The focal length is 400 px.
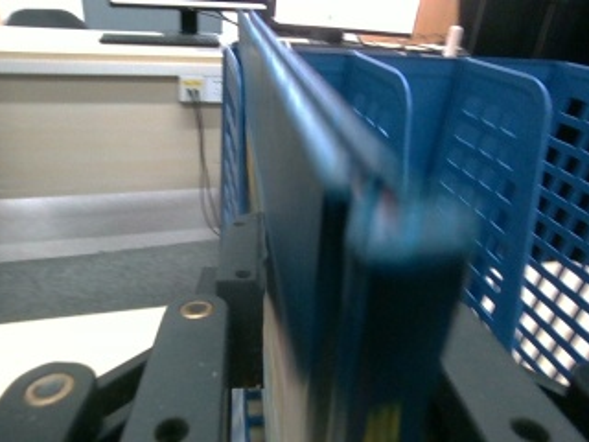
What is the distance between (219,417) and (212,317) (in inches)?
0.85

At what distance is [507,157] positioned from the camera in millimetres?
258

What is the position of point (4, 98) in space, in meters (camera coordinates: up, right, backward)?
(0.393, -0.927, -1.189)

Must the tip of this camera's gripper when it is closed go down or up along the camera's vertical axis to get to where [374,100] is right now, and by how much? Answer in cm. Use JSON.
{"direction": "up", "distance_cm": 7.9}

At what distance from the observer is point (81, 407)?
0.054 m

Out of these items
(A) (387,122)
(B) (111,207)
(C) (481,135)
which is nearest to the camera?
(A) (387,122)

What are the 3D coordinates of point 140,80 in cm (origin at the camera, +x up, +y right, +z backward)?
(47.5, -51.8, -129.9)

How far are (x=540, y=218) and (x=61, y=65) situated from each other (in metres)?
1.361

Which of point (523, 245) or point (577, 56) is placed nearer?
point (523, 245)

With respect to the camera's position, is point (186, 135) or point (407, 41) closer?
point (186, 135)

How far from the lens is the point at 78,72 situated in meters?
1.221

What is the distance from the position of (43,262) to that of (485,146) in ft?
5.404

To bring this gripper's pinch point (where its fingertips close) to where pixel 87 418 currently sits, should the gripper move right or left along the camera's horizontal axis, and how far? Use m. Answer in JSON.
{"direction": "left", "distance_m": 0.029}

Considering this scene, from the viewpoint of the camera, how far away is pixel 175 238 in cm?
172.3

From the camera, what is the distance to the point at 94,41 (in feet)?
4.687

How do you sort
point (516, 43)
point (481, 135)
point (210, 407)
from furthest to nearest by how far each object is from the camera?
point (516, 43)
point (481, 135)
point (210, 407)

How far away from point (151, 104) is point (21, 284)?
2.643ft

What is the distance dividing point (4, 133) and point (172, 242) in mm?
740

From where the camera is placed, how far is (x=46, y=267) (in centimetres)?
145.0

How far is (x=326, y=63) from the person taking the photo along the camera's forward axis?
0.882ft

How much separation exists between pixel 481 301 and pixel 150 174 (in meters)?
1.407

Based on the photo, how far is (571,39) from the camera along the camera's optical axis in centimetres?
133.5

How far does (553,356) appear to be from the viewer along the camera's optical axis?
0.328 m

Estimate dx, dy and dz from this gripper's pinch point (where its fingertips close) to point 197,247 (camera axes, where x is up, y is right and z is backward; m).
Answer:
(-0.107, -0.417, -1.574)

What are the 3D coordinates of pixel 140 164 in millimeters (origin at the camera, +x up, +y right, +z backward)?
(212, -580, -1458)

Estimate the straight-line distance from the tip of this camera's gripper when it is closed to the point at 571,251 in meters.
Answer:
0.288

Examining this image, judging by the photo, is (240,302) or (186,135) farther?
(186,135)
